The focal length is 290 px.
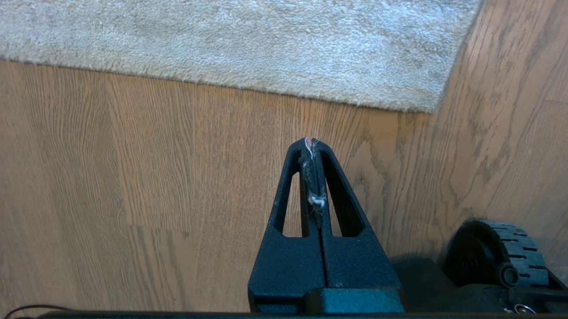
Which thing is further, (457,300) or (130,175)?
(130,175)

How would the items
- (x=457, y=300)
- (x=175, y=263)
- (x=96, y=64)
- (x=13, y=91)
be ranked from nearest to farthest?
(x=457, y=300) → (x=96, y=64) → (x=13, y=91) → (x=175, y=263)

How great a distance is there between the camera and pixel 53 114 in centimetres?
46.0

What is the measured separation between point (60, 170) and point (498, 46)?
2.369ft

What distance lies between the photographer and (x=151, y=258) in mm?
585

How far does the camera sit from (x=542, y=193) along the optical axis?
483 millimetres

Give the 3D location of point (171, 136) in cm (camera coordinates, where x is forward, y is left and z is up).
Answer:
(46.3, 18.2, 4.7)

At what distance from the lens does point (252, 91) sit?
1.402ft

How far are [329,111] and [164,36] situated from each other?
25.5 cm

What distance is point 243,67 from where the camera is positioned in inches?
15.81

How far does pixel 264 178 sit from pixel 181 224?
19.0cm

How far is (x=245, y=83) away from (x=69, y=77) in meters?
0.270

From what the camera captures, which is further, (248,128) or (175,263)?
(175,263)

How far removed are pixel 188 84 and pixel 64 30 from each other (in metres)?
0.177

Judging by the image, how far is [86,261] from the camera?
0.601 m

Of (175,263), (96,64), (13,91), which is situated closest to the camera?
(96,64)

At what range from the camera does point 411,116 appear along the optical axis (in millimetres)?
438

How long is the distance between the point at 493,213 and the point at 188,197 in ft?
1.779

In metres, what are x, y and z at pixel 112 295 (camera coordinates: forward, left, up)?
(0.641, 0.386, -0.292)

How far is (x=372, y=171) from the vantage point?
479 millimetres

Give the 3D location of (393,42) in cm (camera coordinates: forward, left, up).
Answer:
(37.5, -14.4, 16.1)

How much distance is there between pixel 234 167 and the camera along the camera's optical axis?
1.587 feet

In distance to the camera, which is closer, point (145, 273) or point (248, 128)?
point (248, 128)
